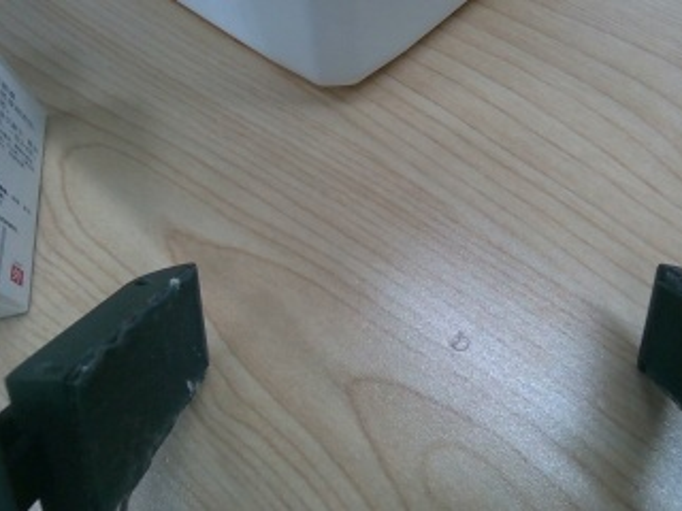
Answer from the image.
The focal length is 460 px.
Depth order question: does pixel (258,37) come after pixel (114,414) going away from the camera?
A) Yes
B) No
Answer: A
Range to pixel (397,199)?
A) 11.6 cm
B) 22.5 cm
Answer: A
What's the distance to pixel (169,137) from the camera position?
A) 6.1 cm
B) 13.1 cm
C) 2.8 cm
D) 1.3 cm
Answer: B
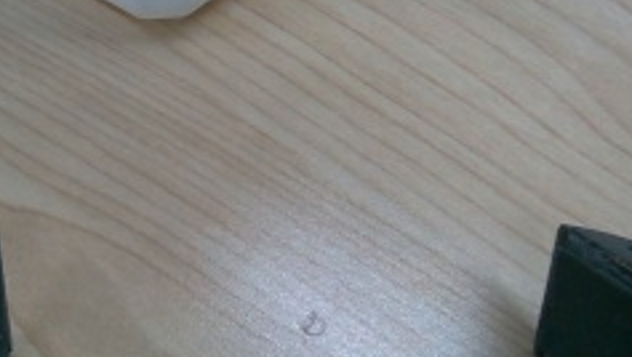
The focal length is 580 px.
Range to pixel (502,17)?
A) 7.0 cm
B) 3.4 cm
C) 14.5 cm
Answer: C
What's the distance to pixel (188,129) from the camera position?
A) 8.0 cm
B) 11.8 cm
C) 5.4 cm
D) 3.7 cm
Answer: B
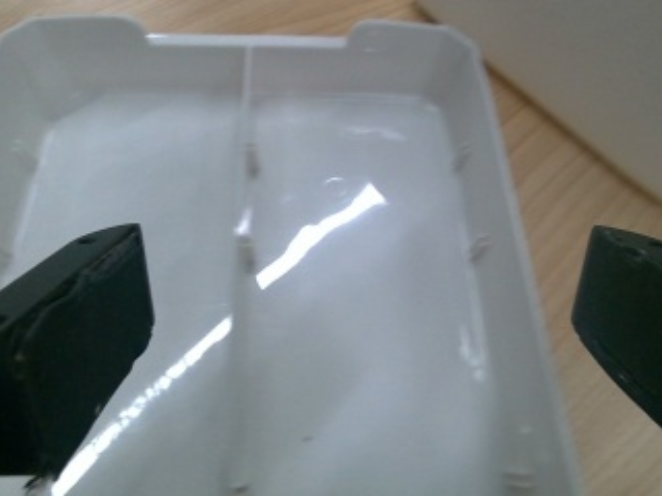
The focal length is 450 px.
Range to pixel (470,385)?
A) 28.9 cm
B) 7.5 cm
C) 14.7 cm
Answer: C
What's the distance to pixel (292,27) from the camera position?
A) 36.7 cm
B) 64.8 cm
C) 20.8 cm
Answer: C
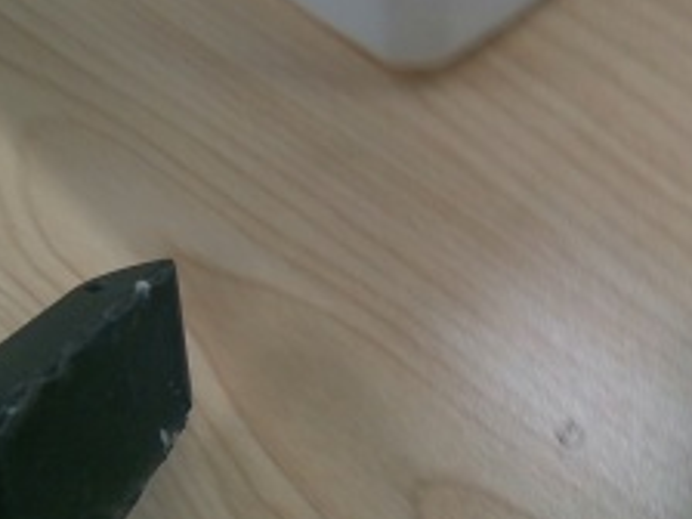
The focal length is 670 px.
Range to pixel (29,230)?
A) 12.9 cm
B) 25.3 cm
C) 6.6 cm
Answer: A
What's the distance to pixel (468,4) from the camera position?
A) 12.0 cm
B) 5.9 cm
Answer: A
